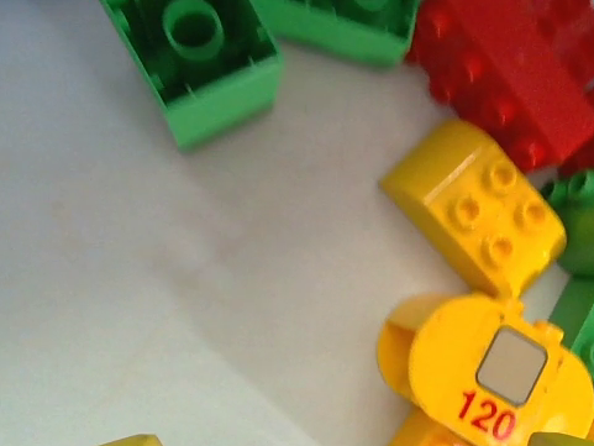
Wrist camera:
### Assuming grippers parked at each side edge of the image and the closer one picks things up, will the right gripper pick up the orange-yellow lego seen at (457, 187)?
yes

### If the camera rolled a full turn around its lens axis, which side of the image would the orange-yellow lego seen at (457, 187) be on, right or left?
right

